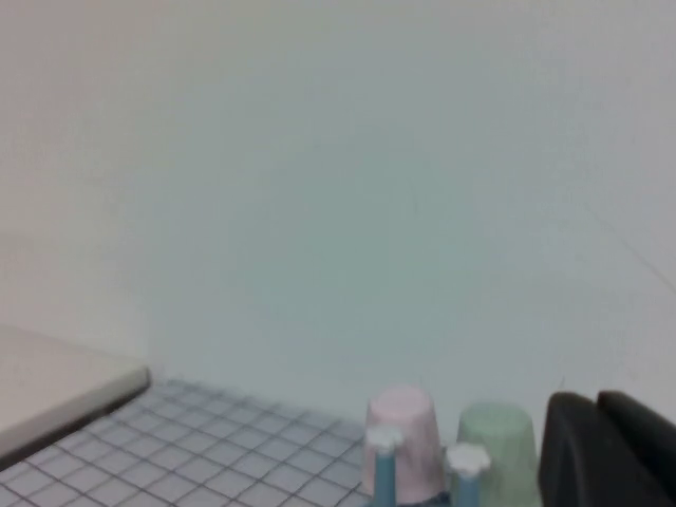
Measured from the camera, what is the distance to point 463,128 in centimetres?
56.4

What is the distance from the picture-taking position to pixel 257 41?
639 millimetres

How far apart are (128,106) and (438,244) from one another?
0.400 meters

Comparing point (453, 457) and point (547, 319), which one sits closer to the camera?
point (453, 457)

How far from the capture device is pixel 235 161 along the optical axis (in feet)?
2.272

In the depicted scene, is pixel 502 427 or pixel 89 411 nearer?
pixel 502 427

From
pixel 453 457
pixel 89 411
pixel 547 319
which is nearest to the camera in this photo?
pixel 453 457

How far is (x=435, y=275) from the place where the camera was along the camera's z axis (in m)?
0.617

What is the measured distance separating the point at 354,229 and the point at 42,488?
39.6cm

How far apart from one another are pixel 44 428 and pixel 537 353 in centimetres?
54.1

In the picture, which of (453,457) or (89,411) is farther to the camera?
(89,411)

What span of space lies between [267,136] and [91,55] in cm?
25.6

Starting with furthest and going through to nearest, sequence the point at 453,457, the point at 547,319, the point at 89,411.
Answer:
the point at 89,411
the point at 547,319
the point at 453,457

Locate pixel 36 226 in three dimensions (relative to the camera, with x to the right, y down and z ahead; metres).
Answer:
(-0.404, -0.048, 0.888)

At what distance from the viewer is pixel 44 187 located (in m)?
0.856

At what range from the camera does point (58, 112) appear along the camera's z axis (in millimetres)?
803

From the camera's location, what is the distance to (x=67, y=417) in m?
0.750

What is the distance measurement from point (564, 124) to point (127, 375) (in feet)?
1.956

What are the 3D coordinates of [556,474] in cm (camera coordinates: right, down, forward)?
(3.7, 3.5, 10.5)

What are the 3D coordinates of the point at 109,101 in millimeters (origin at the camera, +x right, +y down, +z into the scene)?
(-259, -188, 757)

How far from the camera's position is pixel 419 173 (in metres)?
0.595

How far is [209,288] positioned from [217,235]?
0.234 feet

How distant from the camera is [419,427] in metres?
0.476
